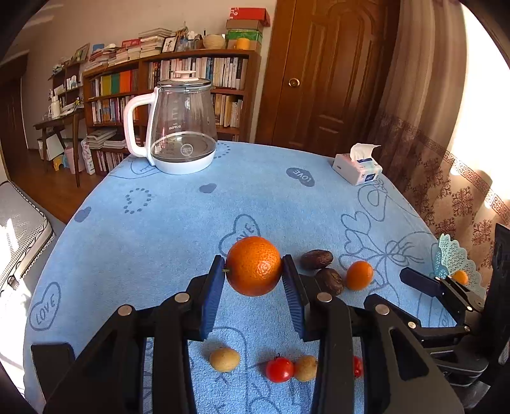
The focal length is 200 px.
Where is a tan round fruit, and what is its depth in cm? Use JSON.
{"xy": [223, 360], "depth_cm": 13.5}
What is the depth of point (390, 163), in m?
0.88
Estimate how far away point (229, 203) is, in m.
0.33
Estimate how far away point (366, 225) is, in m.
0.34
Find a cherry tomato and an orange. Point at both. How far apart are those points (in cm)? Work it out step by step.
Cherry tomato: at (279, 368), depth ~ 13.4 cm
Orange: at (254, 262), depth ~ 10.8 cm
Difference across the image ~ 11.7 cm
Depth difference = 13.4 - 10.8 = 2.6 cm
Total distance = sqrt(difference across the image**2 + depth difference**2) = sqrt(11.7**2 + 2.6**2) = 12.0 cm
